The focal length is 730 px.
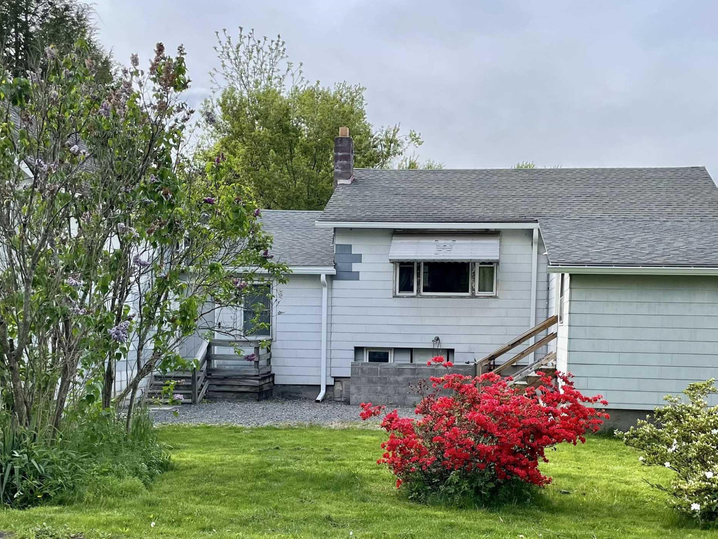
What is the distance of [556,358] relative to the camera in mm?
13138

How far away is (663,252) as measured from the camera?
11514mm

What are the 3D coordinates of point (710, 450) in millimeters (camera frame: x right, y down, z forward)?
(3410, 1751, 6864)

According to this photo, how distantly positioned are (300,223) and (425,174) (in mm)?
3501

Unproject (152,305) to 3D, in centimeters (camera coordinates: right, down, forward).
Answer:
(-224, 39, 805)

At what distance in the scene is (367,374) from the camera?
14.9 m

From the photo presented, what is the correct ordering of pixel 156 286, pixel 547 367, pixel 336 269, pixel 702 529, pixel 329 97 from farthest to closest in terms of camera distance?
pixel 329 97 → pixel 336 269 → pixel 547 367 → pixel 156 286 → pixel 702 529

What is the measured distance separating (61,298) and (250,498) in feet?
8.61

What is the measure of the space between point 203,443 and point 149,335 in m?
3.83

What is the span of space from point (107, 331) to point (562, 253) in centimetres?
716

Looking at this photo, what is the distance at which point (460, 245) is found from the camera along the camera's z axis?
15.4 m

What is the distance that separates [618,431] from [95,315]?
220 inches

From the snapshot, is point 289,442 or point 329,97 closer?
point 289,442

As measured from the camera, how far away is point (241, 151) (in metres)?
31.5

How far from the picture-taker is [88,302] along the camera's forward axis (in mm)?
7739

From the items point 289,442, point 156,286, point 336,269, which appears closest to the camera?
point 156,286

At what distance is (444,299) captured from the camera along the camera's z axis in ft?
51.2

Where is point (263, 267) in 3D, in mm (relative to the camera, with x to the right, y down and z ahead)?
(-1511, -34, 11716)

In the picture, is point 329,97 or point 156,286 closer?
point 156,286

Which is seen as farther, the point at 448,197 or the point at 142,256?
the point at 448,197

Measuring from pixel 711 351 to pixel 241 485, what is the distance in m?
7.71

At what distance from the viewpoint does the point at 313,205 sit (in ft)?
106

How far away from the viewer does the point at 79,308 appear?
698 cm
